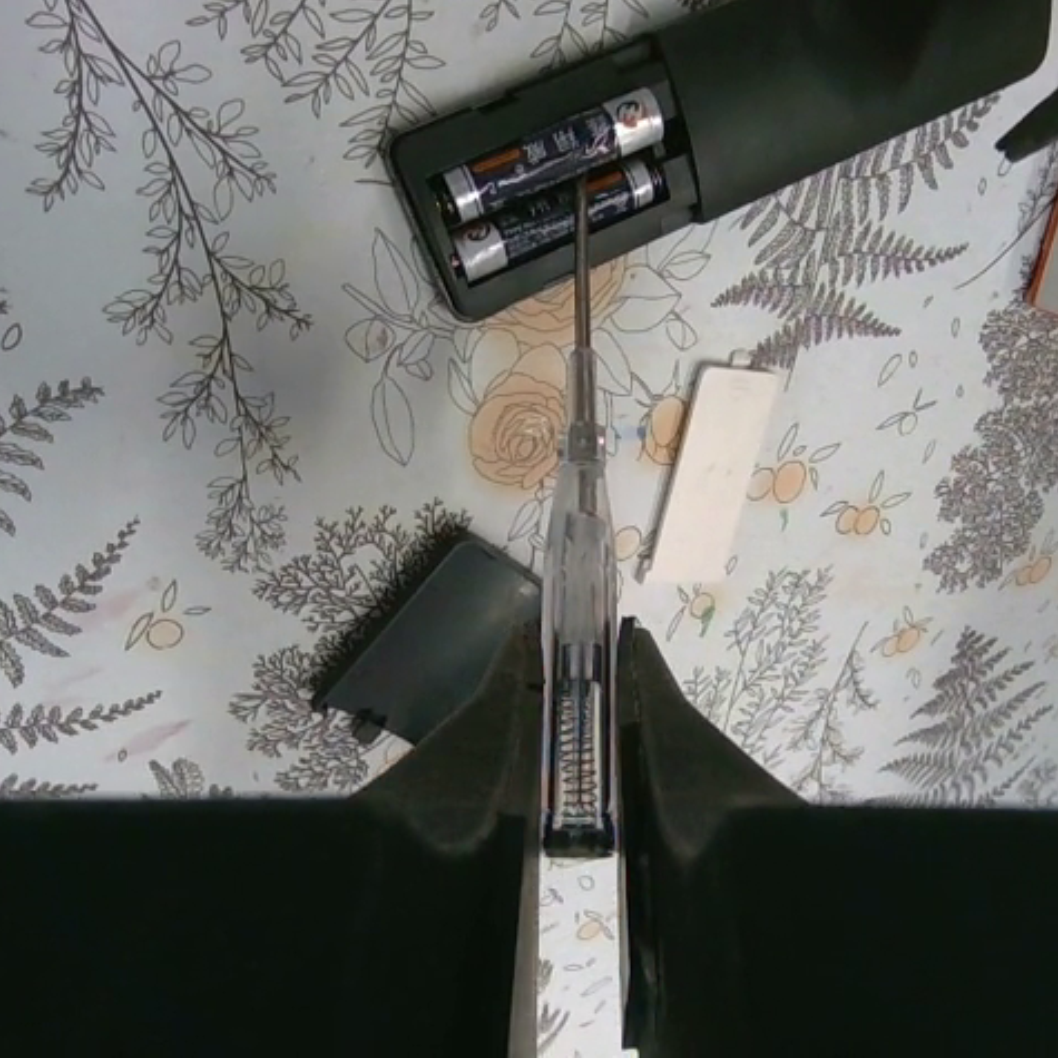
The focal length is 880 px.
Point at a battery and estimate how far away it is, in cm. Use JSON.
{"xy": [627, 123], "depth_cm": 16.7}
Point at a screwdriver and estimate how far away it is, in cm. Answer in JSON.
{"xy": [578, 602], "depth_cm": 13.9}
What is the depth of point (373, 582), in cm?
20.4
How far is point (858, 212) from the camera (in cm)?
21.2
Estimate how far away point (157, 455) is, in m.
0.17
